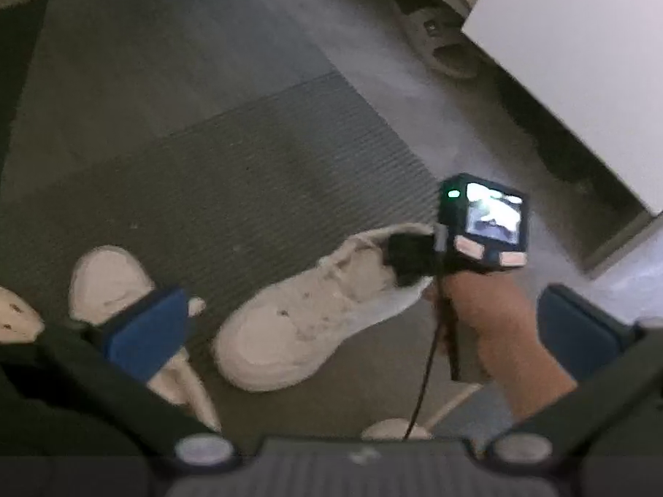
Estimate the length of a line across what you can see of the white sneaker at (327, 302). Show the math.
Physical span ~ 8.5 cm
Opposite edges: (305, 271), (351, 336)
Apparent span = sqrt((351 - 305)**2 + (336 - 271)**2) = 80 px
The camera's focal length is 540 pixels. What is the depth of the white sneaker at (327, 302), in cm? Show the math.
Distance from the camera = focal length * physical span / apparent span = 540 * 8.5 / 80 = 57.4 cm
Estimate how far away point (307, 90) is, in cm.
83.8
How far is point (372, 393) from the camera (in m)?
0.592
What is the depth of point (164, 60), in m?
0.785
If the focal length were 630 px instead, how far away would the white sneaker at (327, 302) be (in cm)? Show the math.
Distance from the camera = focal length * physical span / apparent span = 630 * 8.5 / 80 = 66.9 cm
